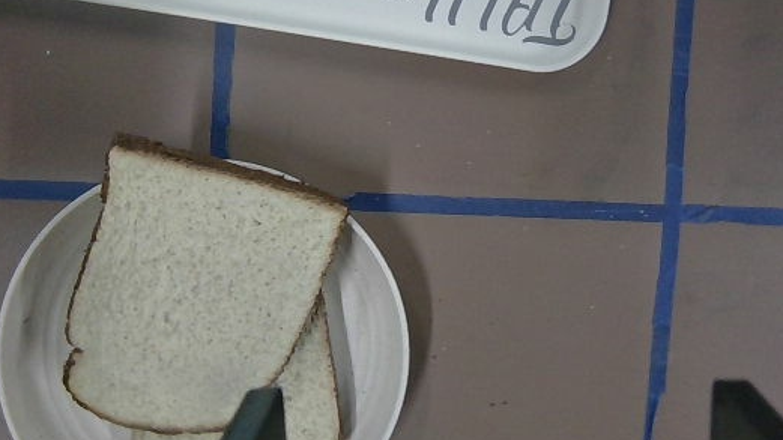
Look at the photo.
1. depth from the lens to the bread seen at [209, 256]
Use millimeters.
around 316 millimeters
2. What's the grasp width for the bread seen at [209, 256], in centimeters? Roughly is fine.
around 10 centimeters
